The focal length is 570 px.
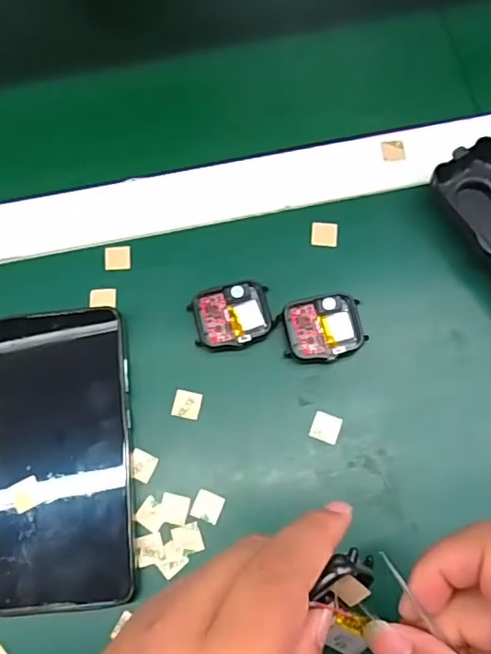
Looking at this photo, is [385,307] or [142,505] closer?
[142,505]

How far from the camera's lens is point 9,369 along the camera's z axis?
32.7cm

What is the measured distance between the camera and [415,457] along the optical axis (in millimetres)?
321

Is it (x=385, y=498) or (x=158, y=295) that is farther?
(x=158, y=295)

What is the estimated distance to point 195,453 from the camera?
32.4 centimetres

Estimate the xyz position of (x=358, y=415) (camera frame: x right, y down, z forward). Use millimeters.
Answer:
(65, 51, 330)

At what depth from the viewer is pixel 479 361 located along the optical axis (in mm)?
340

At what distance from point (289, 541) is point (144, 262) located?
21.2cm

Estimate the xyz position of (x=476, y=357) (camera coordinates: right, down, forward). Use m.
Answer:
(0.136, 0.018, 0.341)

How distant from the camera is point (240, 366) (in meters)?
0.336

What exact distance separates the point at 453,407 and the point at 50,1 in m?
0.834

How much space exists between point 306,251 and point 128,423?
151 mm

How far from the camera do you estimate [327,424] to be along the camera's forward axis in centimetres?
32.8

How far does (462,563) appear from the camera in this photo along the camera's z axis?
20.4 centimetres

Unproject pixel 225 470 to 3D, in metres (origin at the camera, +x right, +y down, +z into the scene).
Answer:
(-0.011, 0.081, 0.320)

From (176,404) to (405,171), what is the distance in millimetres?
207

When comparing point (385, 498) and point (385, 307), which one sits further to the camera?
point (385, 307)

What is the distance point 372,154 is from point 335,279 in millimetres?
93

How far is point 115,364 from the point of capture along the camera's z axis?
12.97 inches

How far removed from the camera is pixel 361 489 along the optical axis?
1.040ft

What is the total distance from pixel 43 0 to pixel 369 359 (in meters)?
0.790
